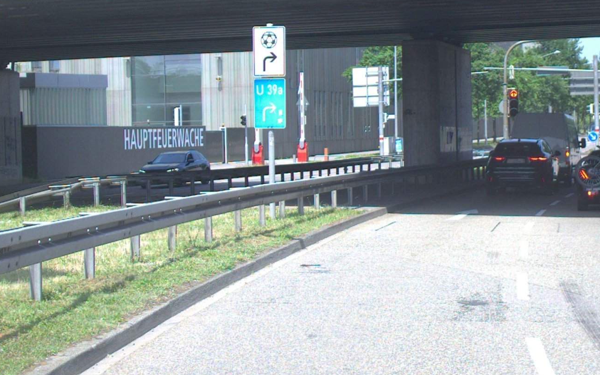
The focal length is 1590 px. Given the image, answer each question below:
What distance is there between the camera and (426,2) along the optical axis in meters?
39.1

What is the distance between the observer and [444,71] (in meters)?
52.0

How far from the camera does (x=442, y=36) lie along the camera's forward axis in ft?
172

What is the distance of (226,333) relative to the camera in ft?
43.8

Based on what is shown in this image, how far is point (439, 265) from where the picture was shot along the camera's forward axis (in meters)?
20.7

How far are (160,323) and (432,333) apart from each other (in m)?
2.32

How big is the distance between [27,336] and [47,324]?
0.76 m

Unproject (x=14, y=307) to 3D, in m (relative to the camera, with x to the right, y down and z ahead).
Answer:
(-2.54, 1.06, 14.13)

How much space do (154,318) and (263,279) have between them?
16.7 feet

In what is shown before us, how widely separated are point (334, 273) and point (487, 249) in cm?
470

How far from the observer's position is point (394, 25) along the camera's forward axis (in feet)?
159

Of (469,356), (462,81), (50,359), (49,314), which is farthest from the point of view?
(462,81)

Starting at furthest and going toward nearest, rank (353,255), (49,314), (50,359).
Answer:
(353,255) > (49,314) > (50,359)

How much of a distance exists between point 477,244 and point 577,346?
11.8m

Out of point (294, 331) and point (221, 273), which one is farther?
point (221, 273)

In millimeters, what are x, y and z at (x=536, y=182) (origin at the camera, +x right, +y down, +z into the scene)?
(6838, -138, 45899)

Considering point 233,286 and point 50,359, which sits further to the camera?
point 233,286

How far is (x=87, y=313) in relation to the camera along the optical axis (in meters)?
13.3

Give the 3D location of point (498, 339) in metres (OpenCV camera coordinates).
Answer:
(1.66, 1.26, 13.26)

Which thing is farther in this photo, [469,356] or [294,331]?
[294,331]

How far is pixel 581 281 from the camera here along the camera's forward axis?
18.5 m

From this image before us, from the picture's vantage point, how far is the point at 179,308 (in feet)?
47.0

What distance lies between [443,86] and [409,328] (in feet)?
126
